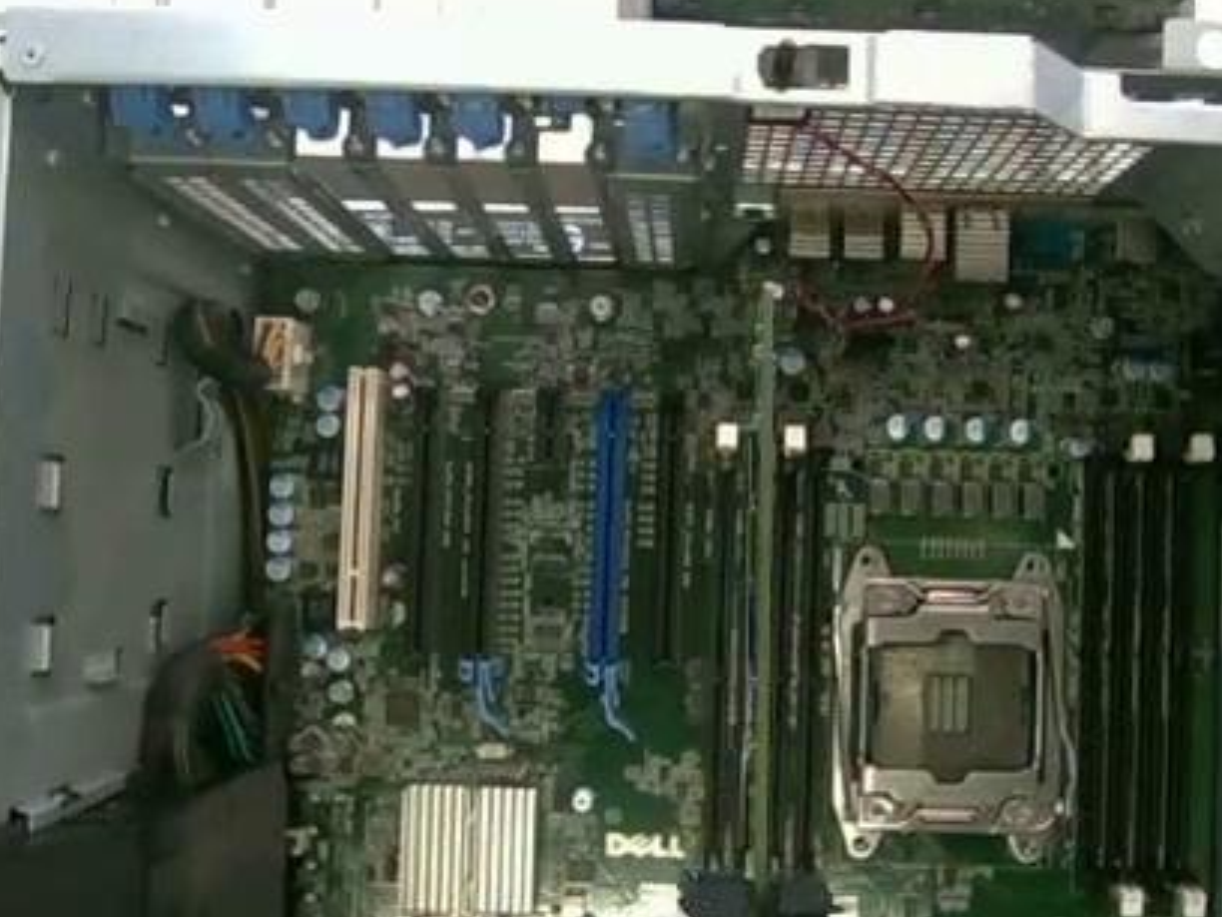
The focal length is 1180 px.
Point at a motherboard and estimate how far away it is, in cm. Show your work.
Pixel: (711, 594)
Edges: (302, 647), (1216, 625)
Span in pixels = √((1216 - 302)² + (647 - 625)²) = 914 px
Actual span ≈ 30.7 cm
Depth = focal length × actual span / span in pixels = 1180 × 30.7 / 914 = 39.6 cm
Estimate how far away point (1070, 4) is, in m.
0.357
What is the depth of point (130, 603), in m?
0.322
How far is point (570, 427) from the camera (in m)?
0.401
